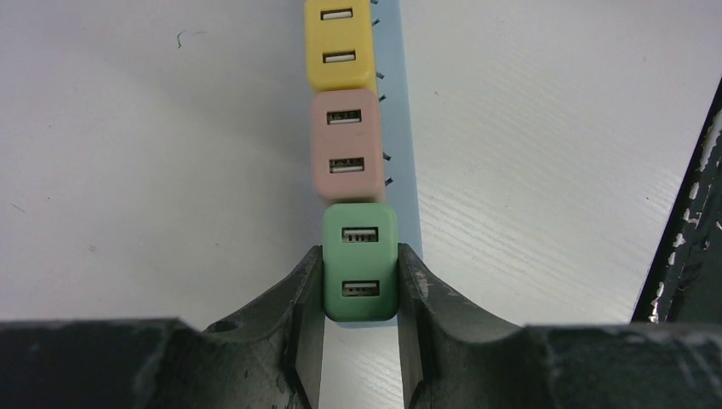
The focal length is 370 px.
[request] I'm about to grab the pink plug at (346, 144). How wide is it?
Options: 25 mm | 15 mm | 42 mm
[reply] 25 mm
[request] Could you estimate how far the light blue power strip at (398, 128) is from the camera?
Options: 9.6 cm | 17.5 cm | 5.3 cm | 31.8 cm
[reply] 17.5 cm
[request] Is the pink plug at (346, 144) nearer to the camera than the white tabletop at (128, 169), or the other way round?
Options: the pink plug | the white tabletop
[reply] the pink plug
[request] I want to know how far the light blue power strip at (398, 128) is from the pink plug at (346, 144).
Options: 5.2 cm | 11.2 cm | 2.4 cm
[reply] 5.2 cm
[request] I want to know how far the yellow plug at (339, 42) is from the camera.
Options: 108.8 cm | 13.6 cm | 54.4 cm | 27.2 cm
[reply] 13.6 cm
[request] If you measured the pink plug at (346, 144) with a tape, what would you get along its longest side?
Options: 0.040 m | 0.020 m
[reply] 0.040 m
